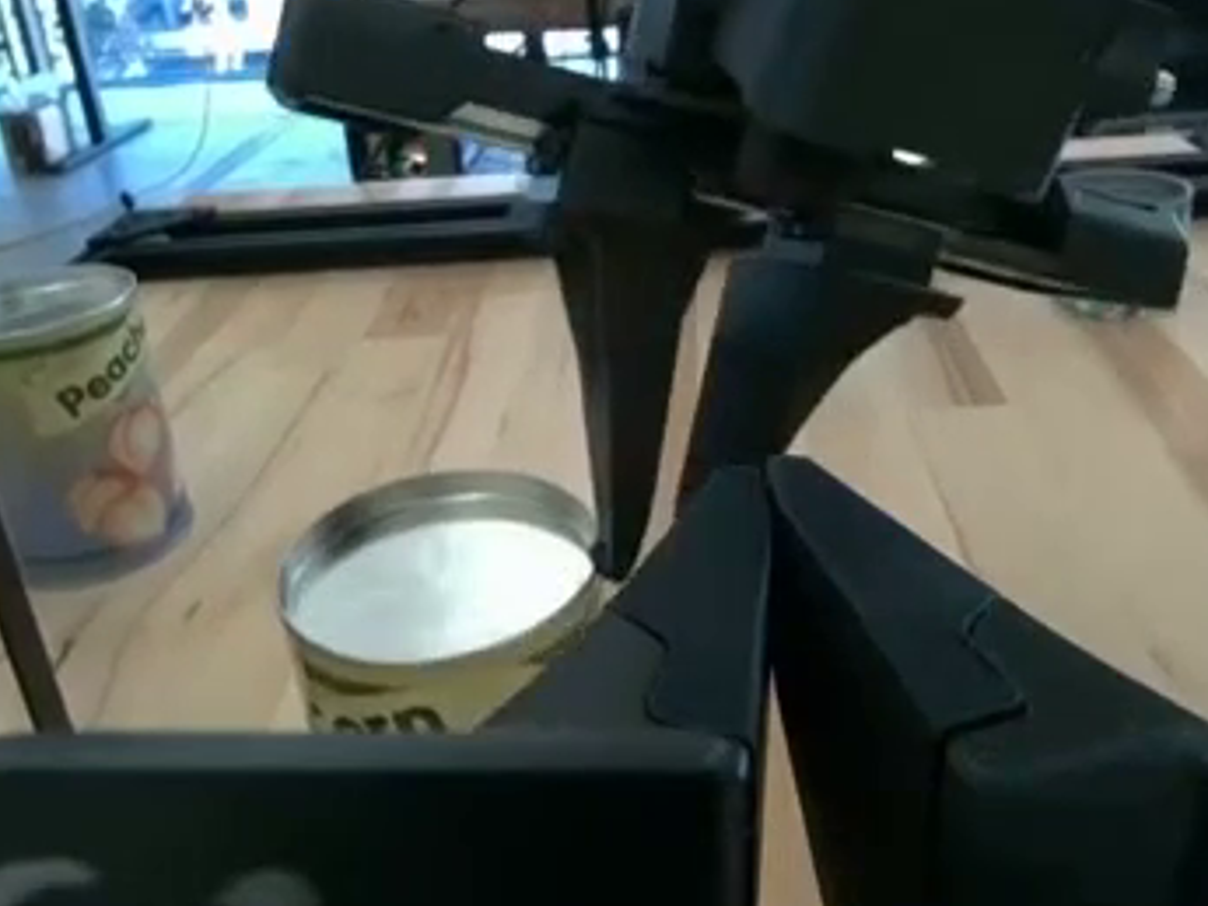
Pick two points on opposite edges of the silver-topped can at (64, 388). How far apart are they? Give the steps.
Real size ≈ 11.1 cm
Edge pixels: (28, 277), (125, 569)
Apparent size = √((125 - 28)² + (569 - 277)²) = 308 px
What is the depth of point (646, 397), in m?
0.216
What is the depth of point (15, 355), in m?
0.370
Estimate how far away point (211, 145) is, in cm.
369.0
